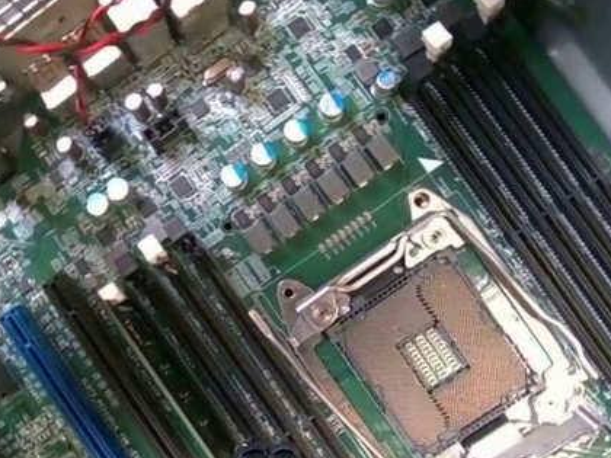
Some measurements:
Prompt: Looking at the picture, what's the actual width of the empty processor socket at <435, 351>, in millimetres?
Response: Best guess: 48 mm.

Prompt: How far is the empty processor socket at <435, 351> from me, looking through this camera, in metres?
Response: The camera is 0.201 m from the empty processor socket at <435, 351>.

